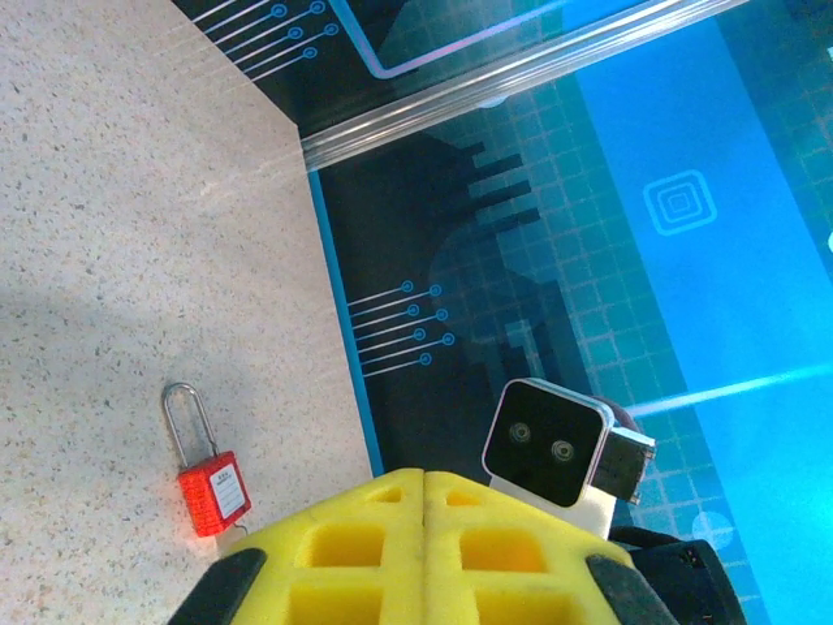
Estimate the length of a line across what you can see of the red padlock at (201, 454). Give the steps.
True size ≈ 10.7 cm
Opposite edges: (177, 384), (226, 528)
Apparent size = sqrt((226 - 177)^2 + (528 - 384)^2) = 152 px
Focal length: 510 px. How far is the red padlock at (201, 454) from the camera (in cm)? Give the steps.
Distance = focal length * true size / apparent size = 510 * 10.7 / 152 = 35.9 cm
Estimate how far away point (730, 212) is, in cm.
64.0
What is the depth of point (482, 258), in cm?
72.5
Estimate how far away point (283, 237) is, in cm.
60.4
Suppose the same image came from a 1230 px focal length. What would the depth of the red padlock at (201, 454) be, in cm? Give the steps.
Distance = focal length * true size / apparent size = 1230 * 10.7 / 152 = 86.6 cm
